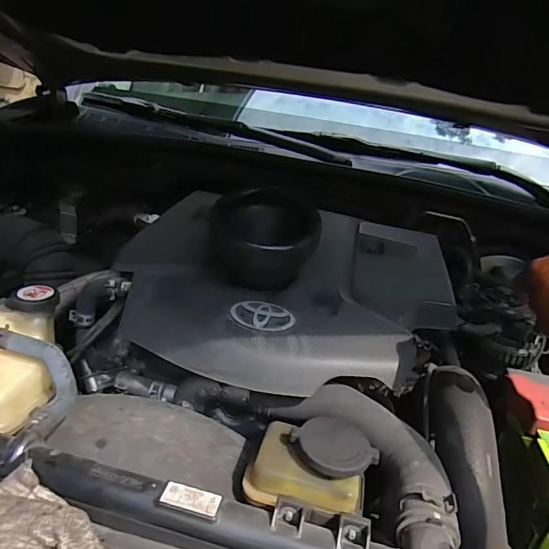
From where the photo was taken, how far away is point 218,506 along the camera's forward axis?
351mm

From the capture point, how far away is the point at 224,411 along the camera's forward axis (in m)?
0.62

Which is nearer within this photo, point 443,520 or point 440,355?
point 443,520

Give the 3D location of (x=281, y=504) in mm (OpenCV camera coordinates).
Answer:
(5, 182, 357)

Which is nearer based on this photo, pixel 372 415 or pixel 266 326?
pixel 372 415

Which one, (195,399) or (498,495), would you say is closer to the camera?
(498,495)

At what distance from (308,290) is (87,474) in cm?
32.5

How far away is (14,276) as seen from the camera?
788 mm

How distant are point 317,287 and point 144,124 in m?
0.79

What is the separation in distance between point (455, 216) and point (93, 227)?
89.4 centimetres

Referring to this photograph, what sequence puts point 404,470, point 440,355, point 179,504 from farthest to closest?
point 440,355 > point 404,470 > point 179,504

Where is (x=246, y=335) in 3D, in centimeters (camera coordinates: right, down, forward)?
(-3.1, 6.7, 50.0)

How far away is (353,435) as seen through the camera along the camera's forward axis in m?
0.42

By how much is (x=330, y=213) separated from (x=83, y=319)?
0.48 m

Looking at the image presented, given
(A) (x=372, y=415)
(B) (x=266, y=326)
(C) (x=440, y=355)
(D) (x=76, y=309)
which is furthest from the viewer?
(C) (x=440, y=355)

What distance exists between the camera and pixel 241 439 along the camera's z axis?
0.48 metres

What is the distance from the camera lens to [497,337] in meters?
0.71

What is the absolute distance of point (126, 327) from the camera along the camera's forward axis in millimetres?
542

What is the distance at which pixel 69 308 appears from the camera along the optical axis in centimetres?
62.5

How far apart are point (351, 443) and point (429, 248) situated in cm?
44.8

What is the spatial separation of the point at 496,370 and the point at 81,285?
0.65 m

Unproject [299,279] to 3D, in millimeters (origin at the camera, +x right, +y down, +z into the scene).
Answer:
(33, 7, 599)

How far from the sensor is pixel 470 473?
442 millimetres
